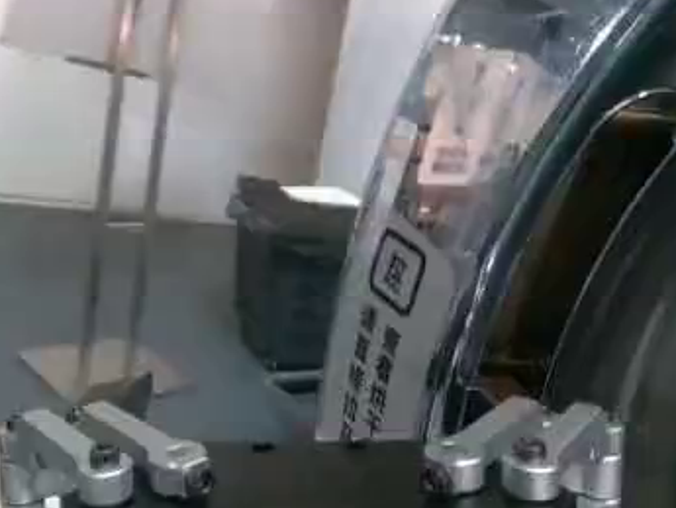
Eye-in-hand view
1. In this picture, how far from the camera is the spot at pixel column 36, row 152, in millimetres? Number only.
3055
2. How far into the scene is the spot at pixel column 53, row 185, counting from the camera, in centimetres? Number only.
313.3
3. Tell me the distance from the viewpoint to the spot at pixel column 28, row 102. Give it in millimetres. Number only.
2985
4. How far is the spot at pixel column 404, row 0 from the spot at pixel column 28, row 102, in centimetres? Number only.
209.0
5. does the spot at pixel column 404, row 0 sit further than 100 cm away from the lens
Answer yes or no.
yes
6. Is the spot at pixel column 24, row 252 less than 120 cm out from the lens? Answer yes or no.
no
